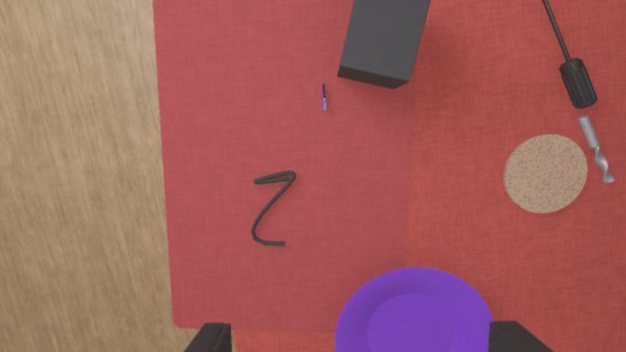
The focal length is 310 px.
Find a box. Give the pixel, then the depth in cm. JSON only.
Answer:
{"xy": [383, 40], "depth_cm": 27.3}

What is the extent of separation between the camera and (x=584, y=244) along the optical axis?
14.24 inches

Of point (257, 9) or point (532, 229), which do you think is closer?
point (257, 9)

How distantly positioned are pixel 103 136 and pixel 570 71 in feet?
4.49

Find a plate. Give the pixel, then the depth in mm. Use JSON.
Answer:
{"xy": [414, 317], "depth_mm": 377}

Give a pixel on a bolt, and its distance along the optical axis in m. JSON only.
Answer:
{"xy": [324, 98], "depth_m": 0.338}

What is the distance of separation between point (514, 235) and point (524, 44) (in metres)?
0.21

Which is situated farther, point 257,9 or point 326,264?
point 326,264

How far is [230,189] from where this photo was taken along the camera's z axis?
36.2 centimetres

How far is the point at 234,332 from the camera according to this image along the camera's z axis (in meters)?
0.39

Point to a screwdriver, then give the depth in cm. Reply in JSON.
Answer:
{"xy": [572, 70], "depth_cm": 31.4}

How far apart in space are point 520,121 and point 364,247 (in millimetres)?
224

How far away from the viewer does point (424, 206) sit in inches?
14.17

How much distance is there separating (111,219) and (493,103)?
53.73 inches

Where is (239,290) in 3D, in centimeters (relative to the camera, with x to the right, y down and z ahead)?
(-9.0, 14.2, 38.2)

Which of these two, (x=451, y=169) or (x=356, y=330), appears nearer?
(x=451, y=169)

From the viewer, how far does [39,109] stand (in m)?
1.17

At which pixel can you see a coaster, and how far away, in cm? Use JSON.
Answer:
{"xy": [545, 174], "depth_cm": 34.6}

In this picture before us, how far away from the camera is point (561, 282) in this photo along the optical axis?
37.0 centimetres

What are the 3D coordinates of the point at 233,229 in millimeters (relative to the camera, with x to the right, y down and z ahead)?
(-95, 65, 370)

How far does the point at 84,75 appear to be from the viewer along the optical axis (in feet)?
3.75

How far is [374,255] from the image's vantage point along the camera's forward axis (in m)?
0.37
